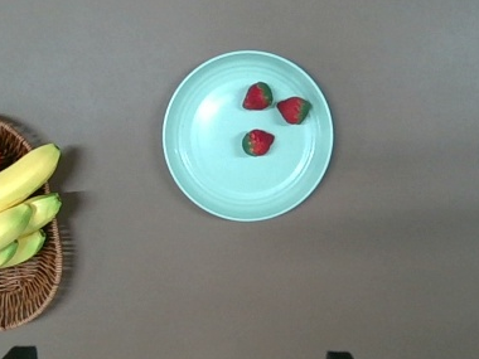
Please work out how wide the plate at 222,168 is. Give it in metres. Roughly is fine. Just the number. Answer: 0.20
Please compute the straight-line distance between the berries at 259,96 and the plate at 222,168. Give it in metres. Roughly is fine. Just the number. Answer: 0.10
